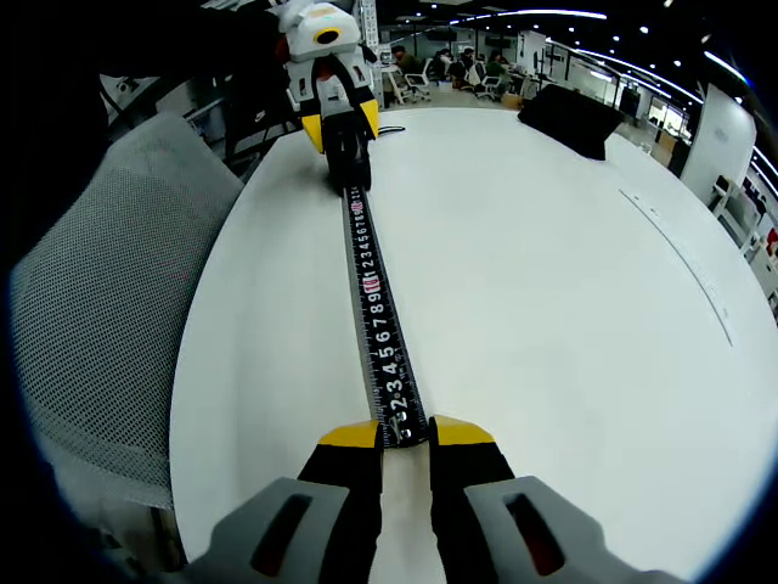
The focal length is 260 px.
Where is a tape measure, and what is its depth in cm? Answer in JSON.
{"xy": [393, 389], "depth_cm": 12.9}
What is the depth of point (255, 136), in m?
0.816
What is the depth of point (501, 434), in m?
0.120
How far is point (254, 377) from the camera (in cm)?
14.8
